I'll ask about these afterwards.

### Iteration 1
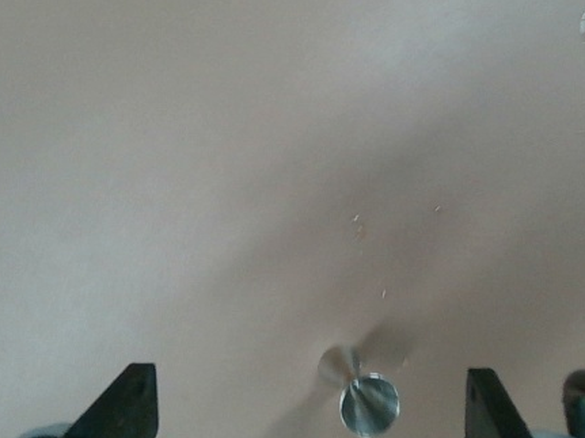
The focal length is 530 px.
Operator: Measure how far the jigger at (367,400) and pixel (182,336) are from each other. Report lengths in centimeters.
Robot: 18.6 centimeters.

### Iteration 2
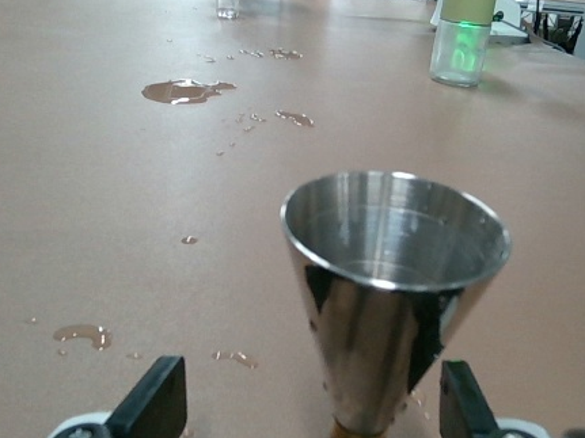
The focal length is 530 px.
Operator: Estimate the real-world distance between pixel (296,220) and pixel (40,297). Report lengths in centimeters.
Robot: 19.6 centimeters.
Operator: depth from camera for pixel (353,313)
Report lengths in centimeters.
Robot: 9.8 centimeters.
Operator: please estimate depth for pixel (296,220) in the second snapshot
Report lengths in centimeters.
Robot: 11.6 centimeters.

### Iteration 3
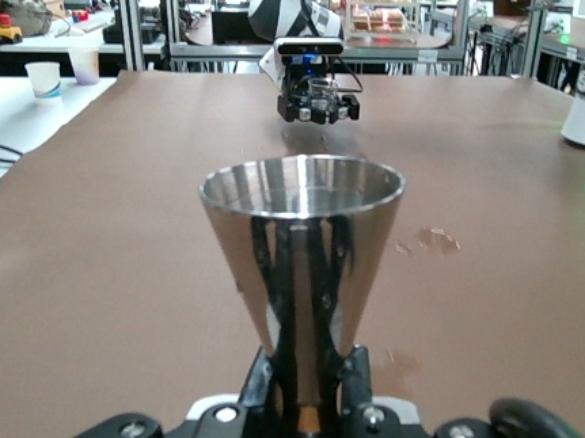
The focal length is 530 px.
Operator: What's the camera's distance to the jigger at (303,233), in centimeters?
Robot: 10.3 centimeters.
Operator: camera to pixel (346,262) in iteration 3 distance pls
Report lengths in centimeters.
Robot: 11.0 centimeters.
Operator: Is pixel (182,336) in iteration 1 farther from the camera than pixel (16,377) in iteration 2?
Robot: Yes.

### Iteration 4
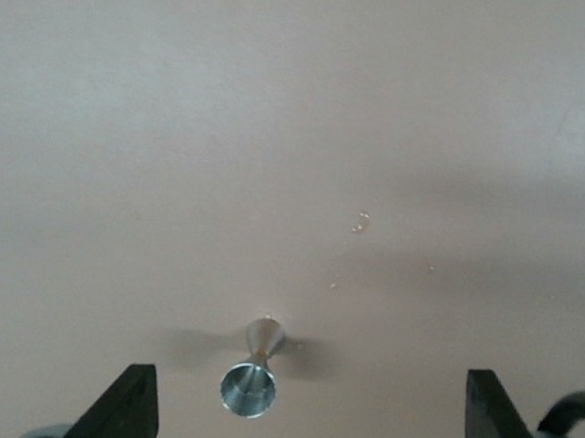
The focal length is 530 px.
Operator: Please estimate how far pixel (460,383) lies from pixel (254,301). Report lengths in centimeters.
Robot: 23.8 centimeters.
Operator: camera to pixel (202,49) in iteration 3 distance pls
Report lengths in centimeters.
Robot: 199.9 centimeters.
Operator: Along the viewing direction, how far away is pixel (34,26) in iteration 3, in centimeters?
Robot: 217.5 centimeters.
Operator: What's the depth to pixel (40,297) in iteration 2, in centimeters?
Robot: 26.5 centimeters.
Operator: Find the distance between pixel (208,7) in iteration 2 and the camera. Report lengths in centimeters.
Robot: 116.4 centimeters.
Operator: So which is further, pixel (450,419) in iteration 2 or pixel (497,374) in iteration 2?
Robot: Pixel (497,374) in iteration 2.
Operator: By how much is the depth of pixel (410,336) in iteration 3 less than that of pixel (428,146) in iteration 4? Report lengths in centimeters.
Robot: 6.8 centimeters.
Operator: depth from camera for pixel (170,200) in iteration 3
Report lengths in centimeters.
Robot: 71.8 centimeters.
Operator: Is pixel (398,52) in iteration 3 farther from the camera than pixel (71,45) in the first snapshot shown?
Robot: Yes.
